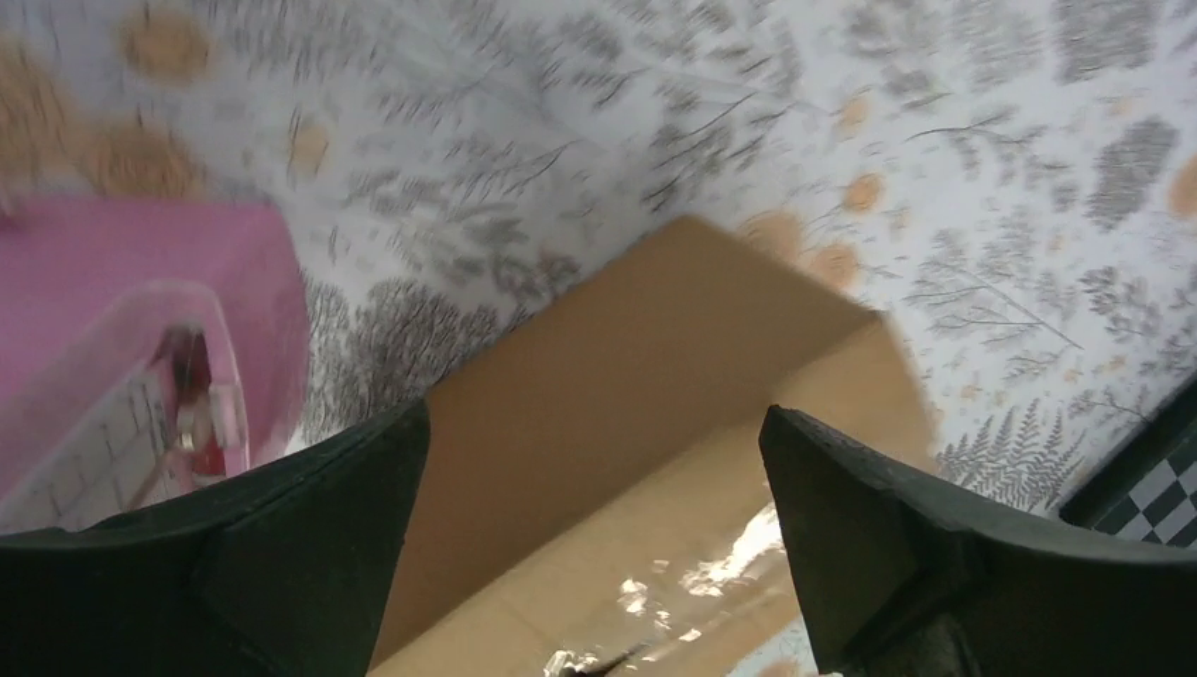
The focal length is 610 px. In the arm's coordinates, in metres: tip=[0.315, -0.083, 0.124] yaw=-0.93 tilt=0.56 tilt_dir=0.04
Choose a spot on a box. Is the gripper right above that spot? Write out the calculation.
Box: pixel (592, 499)
Where the gripper would land: (503, 283)
Offset right in the image ≈ -0.001 m
Offset up in the image ≈ -0.023 m
Image right, in the arm's axes = (cos(yaw), sin(yaw)) = (cos(-0.93), sin(-0.93)) = (0.598, -0.802)
Image up, in the arm's axes = (-sin(yaw), cos(yaw)) = (0.802, 0.598)
Move = offset right · image right + offset up · image up = -0.001 · (0.598, -0.802) + (-0.023) · (0.802, 0.598) = (-0.019, -0.013) m
Target = tip + move = (0.315, -0.083) + (-0.019, -0.013) = (0.296, -0.096) m
Length of the move = √((-0.019)² + (-0.013)²) = 0.023 m
Lined up (within 0.02 m)? 0.023 ≥ 0.02, so no
